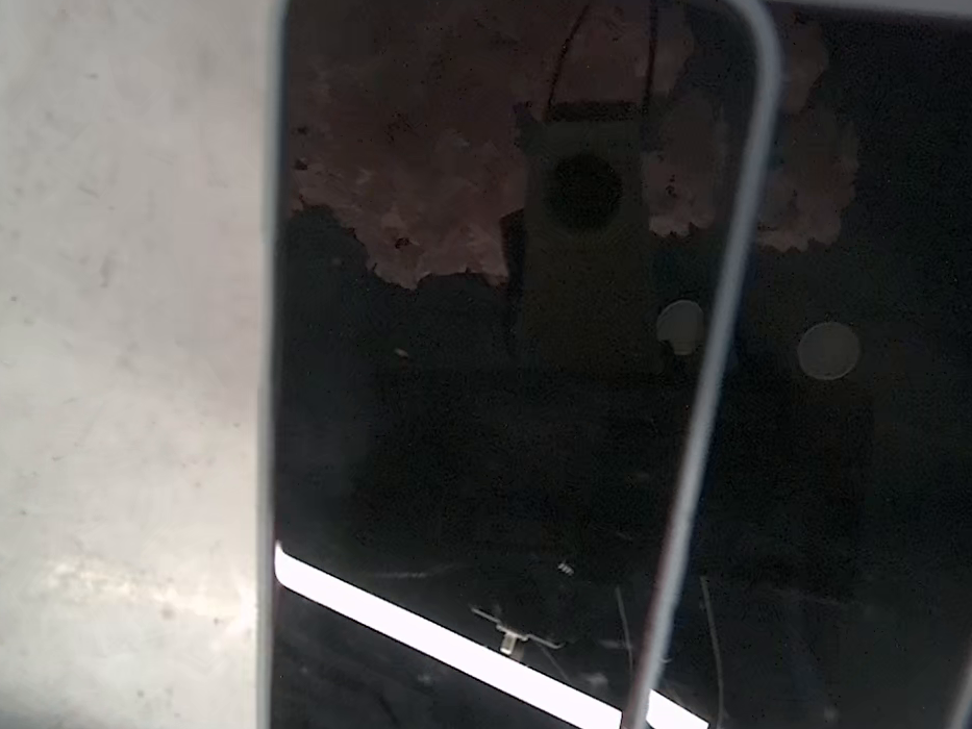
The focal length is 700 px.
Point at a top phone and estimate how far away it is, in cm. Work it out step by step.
Position in the image: (503, 398)
Edges: (270, 371), (693, 431)
Span in pixels = √((693 − 270)² + (431 − 371)²) = 427 px
Actual span ≈ 7.4 cm
Depth = focal length × actual span / span in pixels = 700 × 7.4 / 427 = 12.1 cm
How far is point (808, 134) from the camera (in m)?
0.109
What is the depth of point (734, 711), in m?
0.139
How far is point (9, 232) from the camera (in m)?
0.119
